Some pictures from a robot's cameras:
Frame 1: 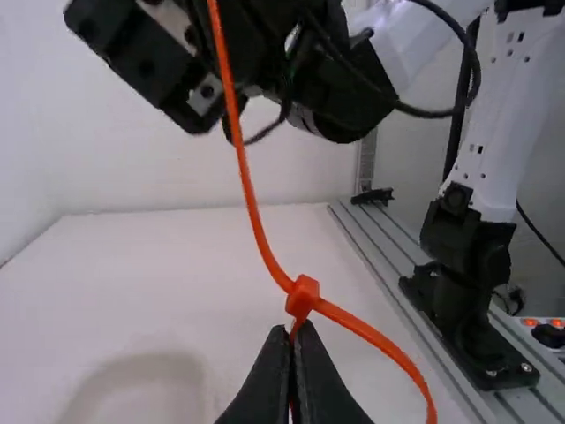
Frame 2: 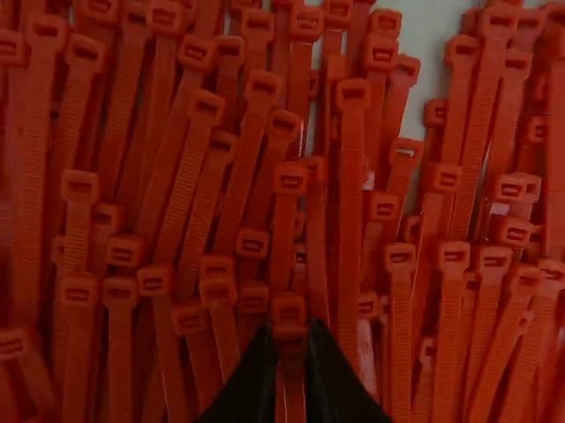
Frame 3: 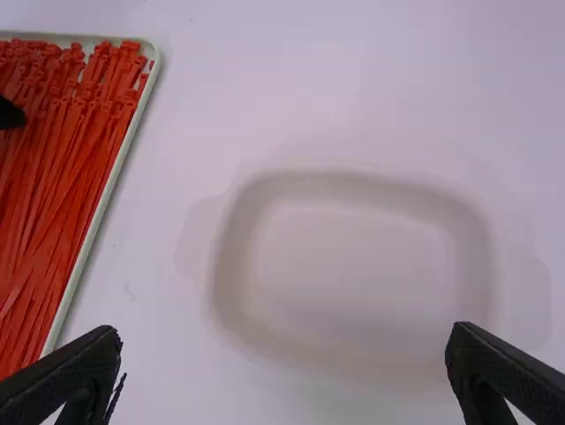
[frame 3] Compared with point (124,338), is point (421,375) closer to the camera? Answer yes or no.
Yes

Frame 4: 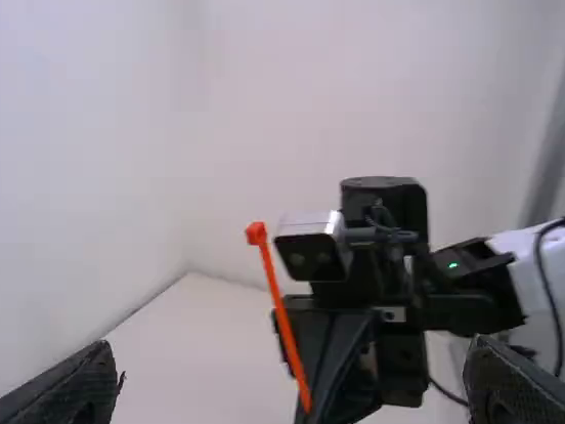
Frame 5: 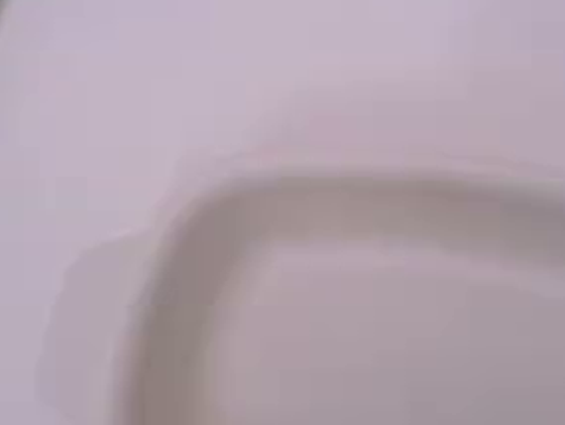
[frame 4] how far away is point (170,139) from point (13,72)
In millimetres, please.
398 mm

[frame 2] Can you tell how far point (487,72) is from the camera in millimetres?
102 mm

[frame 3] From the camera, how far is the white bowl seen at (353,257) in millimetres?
262 mm

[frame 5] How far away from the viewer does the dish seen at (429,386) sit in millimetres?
260 mm

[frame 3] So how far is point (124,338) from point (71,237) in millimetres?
100 mm

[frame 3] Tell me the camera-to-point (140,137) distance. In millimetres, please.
331 mm

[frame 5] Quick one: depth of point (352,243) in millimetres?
282 mm

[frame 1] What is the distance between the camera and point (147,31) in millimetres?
143 mm

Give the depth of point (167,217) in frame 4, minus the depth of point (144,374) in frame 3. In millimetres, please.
688 mm

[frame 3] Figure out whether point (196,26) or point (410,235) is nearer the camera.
Point (410,235)

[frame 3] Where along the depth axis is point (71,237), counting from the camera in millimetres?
295 mm

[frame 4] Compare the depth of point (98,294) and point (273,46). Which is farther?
Point (273,46)

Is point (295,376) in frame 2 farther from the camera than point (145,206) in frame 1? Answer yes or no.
No

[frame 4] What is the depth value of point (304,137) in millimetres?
952 mm

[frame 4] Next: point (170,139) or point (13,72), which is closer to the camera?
Point (13,72)

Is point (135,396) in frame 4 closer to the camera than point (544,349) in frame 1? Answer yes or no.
No

